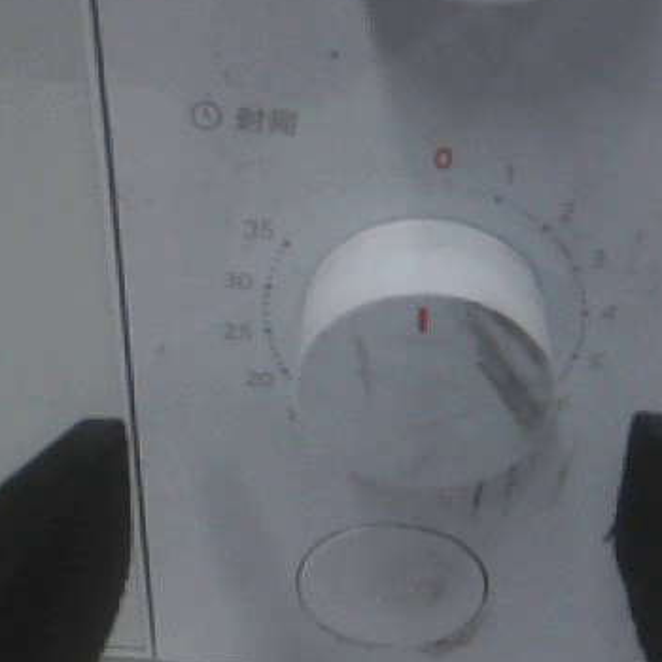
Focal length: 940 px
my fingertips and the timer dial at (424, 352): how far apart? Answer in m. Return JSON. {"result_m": 0.019}
